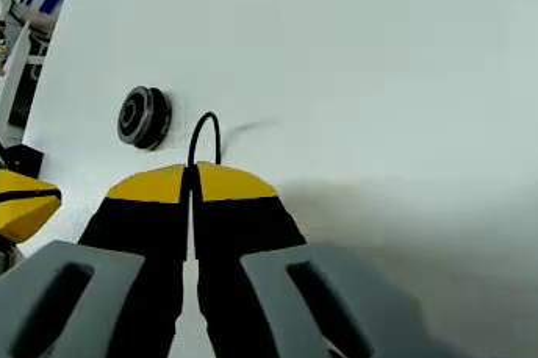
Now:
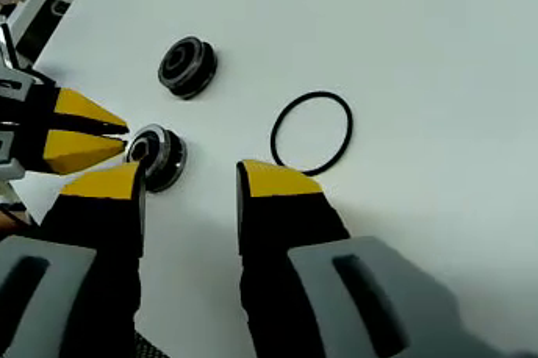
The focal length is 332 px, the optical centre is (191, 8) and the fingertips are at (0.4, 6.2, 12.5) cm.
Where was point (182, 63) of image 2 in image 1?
[135, 116]
